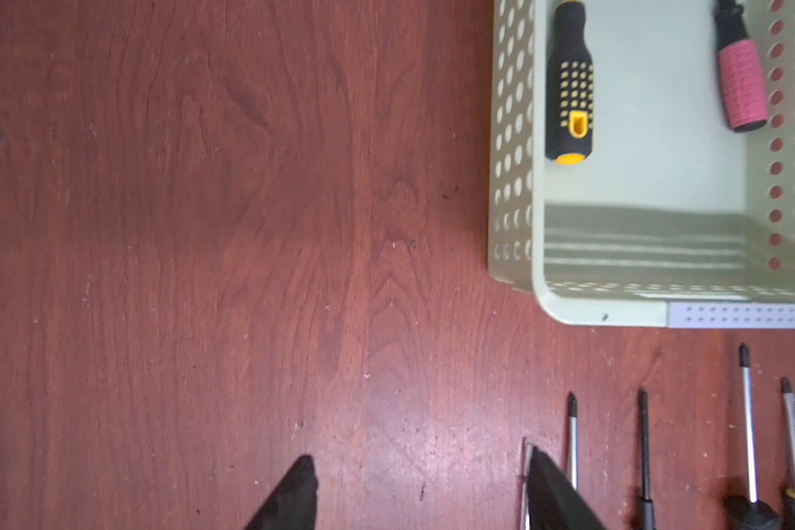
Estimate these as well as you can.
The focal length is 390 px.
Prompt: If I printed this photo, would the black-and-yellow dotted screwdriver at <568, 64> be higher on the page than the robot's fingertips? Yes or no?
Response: Yes

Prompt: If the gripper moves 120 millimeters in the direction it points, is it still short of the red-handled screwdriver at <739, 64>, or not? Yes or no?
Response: Yes

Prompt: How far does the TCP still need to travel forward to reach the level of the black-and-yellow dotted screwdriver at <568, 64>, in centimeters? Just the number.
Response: 18.9

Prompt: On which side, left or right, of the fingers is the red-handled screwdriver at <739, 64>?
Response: right

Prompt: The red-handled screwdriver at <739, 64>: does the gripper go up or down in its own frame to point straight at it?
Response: up

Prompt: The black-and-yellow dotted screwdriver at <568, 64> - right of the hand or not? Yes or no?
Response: Yes

